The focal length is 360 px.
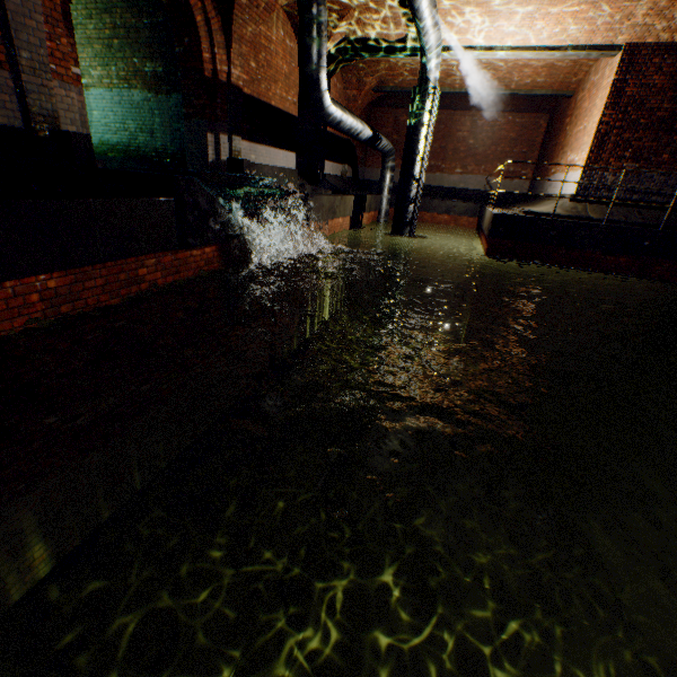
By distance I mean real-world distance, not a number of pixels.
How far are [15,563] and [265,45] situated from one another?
12464mm

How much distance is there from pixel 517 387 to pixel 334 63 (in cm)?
1245

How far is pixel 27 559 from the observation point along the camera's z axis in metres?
3.99

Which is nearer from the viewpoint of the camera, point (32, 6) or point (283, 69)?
point (32, 6)

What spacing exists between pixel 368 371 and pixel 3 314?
941 cm

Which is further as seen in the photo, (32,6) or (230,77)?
(230,77)

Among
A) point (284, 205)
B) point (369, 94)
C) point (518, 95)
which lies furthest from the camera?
point (369, 94)

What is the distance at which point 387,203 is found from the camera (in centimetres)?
1774

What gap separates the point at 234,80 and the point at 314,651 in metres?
11.4

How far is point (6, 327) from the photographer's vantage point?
3359 mm

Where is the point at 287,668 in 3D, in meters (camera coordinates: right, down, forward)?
(-0.65, 4.19, 4.47)

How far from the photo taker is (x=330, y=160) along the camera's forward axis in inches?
652

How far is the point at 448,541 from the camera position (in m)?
6.45

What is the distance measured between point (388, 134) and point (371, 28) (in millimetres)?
10939

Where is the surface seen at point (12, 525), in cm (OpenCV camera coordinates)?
(-351, 202, 376)

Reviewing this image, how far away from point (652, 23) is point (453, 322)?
9.72 meters

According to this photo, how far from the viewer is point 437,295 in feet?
66.9

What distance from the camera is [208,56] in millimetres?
8220

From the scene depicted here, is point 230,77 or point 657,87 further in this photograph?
point 657,87

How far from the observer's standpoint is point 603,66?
1156 centimetres

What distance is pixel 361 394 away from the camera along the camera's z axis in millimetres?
10375

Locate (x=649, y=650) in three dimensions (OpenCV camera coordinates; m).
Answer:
(4.28, 4.30, 4.98)

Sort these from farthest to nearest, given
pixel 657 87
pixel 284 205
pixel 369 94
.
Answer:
1. pixel 369 94
2. pixel 657 87
3. pixel 284 205
